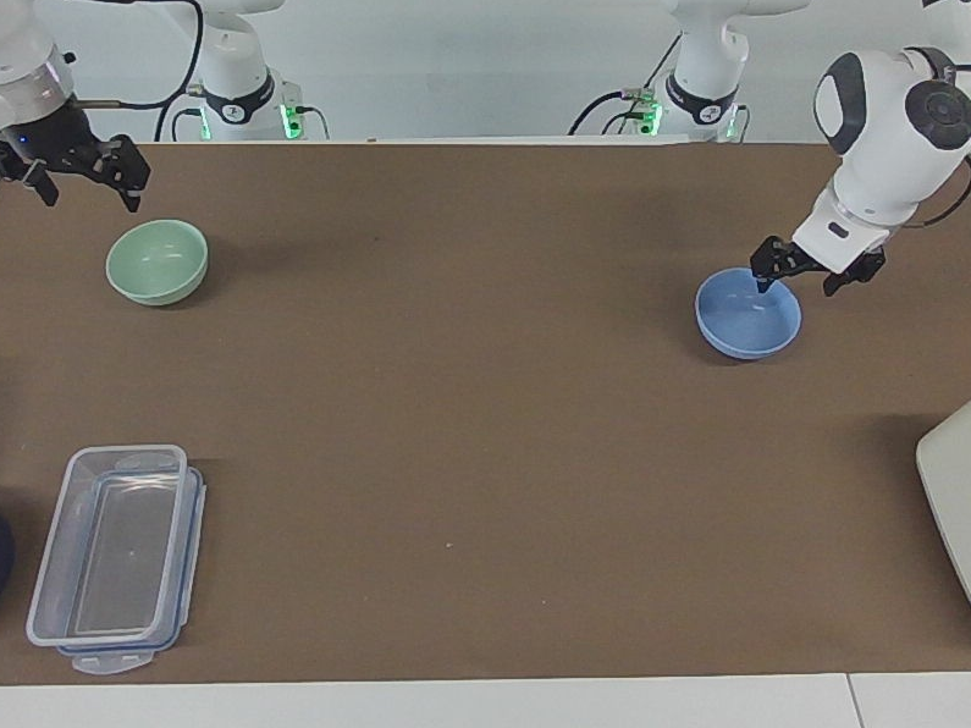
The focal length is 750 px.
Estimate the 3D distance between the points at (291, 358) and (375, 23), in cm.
104.9
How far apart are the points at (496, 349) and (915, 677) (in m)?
0.590
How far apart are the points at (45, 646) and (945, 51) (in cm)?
112.6
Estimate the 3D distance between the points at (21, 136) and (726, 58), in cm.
101.0
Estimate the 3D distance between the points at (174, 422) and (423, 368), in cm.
32.2
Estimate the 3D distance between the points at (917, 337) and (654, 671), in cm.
60.1
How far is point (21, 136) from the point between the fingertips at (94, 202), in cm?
15.2
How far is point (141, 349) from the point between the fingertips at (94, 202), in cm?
25.0
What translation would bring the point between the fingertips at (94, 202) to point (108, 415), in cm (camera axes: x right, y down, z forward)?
-4.0, 25.8, 11.4
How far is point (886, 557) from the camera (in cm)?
86.5
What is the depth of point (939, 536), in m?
0.877
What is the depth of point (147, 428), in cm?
94.3
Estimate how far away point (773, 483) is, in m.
0.919
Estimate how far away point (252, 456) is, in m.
0.923
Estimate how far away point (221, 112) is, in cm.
128.5
